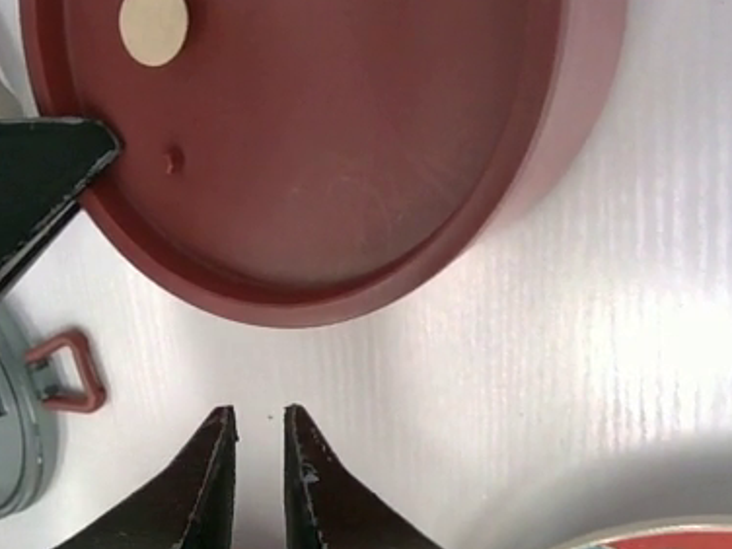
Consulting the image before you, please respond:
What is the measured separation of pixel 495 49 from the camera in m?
0.159

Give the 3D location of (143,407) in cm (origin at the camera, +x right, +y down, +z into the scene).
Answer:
(-9.7, 5.8, 32.2)

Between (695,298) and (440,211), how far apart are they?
0.084 m

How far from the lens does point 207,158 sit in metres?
0.198

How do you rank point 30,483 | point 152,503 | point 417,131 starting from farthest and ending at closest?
point 30,483
point 417,131
point 152,503

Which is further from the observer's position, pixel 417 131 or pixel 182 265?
pixel 182 265

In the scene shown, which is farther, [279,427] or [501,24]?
[279,427]

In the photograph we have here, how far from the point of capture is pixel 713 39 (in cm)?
19.7

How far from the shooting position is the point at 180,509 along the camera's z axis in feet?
0.291

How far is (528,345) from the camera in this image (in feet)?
0.778

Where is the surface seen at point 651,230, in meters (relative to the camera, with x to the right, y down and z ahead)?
(0.075, -0.011, 0.214)

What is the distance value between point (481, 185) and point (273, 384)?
151 mm

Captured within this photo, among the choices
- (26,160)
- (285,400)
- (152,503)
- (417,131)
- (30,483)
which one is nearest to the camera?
(152,503)

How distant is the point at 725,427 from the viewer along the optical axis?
21.8 cm

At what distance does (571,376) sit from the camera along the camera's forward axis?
0.234m

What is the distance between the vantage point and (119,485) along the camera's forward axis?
0.343 meters

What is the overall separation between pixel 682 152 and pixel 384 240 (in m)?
0.083

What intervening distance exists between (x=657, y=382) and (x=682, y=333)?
0.63 inches

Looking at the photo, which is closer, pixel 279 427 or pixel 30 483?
pixel 279 427

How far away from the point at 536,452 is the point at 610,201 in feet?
0.269

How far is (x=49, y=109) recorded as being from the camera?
0.207 meters

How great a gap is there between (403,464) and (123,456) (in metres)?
0.142

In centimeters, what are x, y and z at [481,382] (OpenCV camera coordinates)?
(3.6, 3.5, 24.7)
